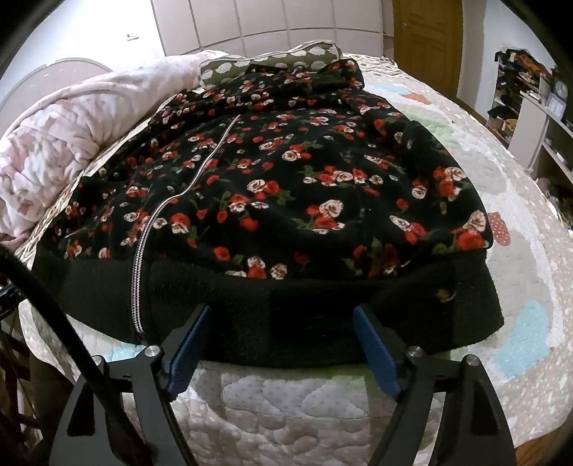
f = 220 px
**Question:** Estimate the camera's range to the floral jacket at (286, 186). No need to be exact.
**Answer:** 17cm

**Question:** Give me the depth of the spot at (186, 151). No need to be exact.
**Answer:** 25cm

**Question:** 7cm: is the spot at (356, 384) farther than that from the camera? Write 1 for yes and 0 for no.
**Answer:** 1

